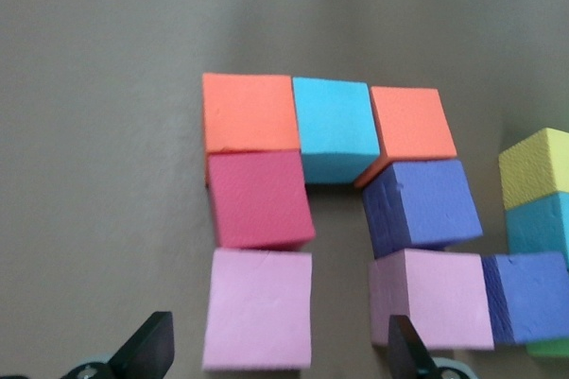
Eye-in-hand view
### Looking at the wrist camera feed, what's the up/down separation between the yellow block near <553, 162> and the gripper's pointing line? A rough figure will do.
up by 0.08 meters

### How does the arm need to move the fingertips, in the gripper frame, to reach the orange block near <412, 129>? A rough figure will do.
right by 0.09 meters, up by 0.10 meters and forward by 0.12 meters

### What is the distance that the fingertips are from the red block near <261, 210>? A rough figure will do.
0.08 meters

### How far do the fingertips need to slide left or right to match up with the yellow block near <553, 162>? A rough figure will do.
right by 0.22 meters

### Please check if the fingers are aligned to the pink block near <259, 309> within 0.007 meters.
no

### By how much should the gripper move forward to bring its tips level with the pink block near <259, 309>? A rough figure will do.
0.04 meters

